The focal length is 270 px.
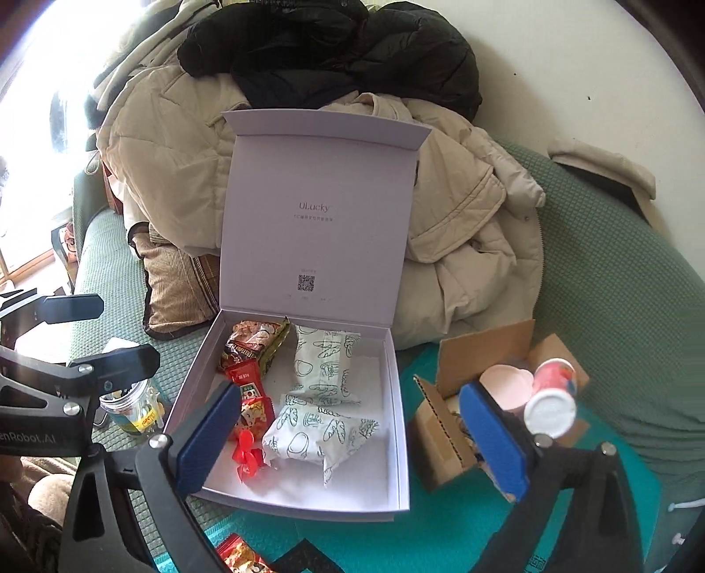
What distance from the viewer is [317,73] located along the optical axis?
0.333m

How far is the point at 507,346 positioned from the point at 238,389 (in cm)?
25.5

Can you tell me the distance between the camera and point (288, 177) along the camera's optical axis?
0.284 metres

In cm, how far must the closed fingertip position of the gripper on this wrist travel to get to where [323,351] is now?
17.2

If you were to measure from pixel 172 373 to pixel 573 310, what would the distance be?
616 millimetres

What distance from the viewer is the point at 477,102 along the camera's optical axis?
40.7 centimetres

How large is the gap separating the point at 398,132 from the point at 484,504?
1.391 ft

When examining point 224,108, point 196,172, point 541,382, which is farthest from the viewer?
point 224,108

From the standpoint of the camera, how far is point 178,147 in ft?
0.814

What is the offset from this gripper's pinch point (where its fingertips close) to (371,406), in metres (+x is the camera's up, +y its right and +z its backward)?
(-0.085, 0.024, -0.178)

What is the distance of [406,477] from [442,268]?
0.880ft

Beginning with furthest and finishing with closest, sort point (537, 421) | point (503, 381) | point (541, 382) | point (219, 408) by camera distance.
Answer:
point (503, 381)
point (541, 382)
point (537, 421)
point (219, 408)

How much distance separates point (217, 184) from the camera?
0.932ft

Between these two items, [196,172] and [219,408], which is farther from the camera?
[196,172]

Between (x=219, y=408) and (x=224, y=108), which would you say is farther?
(x=224, y=108)

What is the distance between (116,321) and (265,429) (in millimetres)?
331

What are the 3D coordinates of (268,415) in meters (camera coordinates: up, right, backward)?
(-0.111, -0.082, -0.248)

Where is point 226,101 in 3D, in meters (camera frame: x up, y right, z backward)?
(0.297, -0.181, -0.283)

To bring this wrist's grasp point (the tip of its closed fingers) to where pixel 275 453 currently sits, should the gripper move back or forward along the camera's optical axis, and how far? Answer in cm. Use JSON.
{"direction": "forward", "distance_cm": 8.9}

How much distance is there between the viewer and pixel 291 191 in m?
0.288

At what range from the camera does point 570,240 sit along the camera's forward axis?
316mm

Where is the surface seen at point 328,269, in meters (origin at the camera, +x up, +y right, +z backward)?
(0.041, -0.026, -0.315)

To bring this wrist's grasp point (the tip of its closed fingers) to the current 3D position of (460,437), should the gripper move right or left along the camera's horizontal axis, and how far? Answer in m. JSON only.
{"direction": "right", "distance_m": 0.078}

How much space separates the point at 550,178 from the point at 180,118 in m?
0.547

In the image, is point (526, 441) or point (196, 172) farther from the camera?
point (196, 172)

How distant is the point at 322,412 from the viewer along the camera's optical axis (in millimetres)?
254

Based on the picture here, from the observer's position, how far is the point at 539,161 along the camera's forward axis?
31.2 cm
